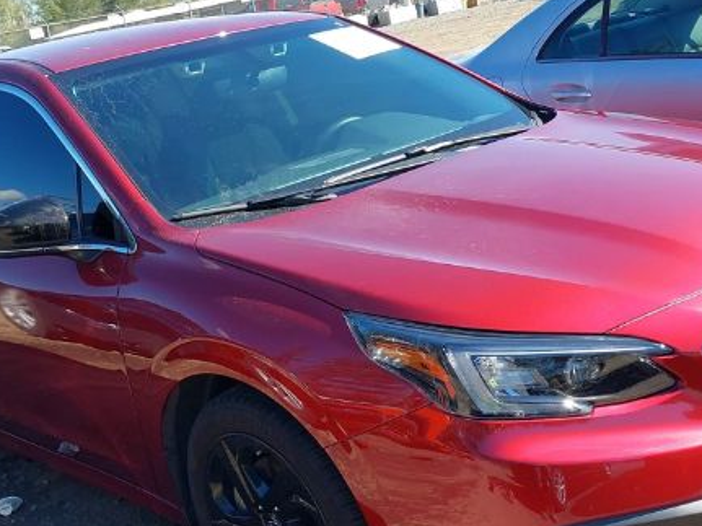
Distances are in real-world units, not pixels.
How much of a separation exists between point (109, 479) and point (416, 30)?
34311 millimetres

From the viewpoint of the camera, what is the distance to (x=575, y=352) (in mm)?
2368

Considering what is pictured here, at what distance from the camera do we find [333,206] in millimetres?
3119

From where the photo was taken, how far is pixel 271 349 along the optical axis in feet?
8.77

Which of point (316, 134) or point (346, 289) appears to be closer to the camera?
point (346, 289)

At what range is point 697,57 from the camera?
17.2ft

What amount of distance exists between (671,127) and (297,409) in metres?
1.82

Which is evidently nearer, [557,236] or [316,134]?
[557,236]

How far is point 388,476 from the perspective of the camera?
2.49 meters

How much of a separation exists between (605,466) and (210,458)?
47.4 inches

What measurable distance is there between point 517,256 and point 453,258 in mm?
154

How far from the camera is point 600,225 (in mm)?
2758

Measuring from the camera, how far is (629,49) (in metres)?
5.53

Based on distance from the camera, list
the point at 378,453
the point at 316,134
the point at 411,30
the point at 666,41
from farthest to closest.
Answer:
the point at 411,30, the point at 666,41, the point at 316,134, the point at 378,453

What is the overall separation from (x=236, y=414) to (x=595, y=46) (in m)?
3.59

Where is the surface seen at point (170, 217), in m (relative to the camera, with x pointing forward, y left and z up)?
(3.16, 0.54, 0.13)

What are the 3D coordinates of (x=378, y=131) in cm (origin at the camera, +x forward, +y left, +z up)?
(368, -9, 45)

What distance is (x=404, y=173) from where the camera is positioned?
3349 mm

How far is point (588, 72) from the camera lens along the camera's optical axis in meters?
5.62

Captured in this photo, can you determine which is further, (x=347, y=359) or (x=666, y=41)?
(x=666, y=41)

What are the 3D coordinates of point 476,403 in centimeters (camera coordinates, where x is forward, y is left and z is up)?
(237, -28, -31)

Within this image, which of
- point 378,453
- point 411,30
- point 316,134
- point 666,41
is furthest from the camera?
point 411,30

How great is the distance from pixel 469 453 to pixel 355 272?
1.83ft
